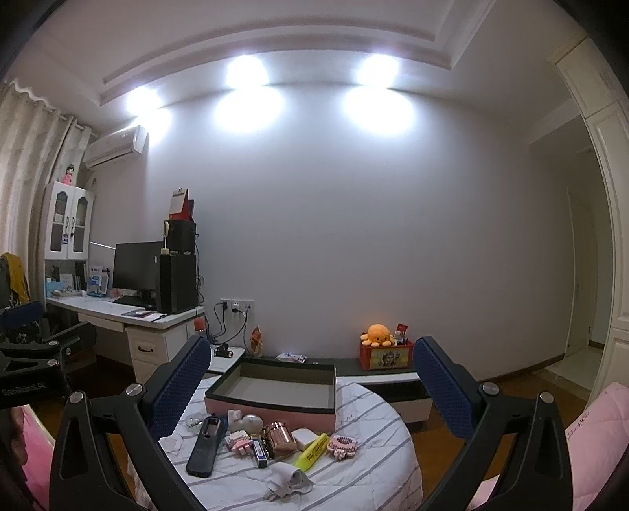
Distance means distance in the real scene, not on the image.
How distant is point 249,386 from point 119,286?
5.115 ft

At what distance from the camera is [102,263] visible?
5.350 ft

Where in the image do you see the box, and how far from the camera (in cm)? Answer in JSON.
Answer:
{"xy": [271, 387], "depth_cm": 58.2}

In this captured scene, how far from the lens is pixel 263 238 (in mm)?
1572

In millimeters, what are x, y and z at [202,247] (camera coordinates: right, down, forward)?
(-755, -157, 1583)

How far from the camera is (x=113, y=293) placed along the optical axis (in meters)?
1.567

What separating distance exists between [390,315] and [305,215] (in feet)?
2.894

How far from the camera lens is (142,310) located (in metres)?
1.248

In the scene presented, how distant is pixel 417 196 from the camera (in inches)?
61.01

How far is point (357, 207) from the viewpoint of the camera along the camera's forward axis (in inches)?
61.37

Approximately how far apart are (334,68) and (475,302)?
209.6 centimetres

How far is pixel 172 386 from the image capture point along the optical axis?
7.2 centimetres

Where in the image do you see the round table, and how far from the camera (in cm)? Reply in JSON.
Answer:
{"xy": [354, 472], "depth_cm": 28.1}

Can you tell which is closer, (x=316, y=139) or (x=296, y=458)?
(x=296, y=458)

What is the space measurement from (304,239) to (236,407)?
48.94 inches

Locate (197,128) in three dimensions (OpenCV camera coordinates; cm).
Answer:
(-92.2, -115.0, 158.6)

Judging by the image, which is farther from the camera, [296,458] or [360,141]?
[360,141]

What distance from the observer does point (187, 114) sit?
1.590 m

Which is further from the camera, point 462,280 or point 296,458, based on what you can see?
point 462,280
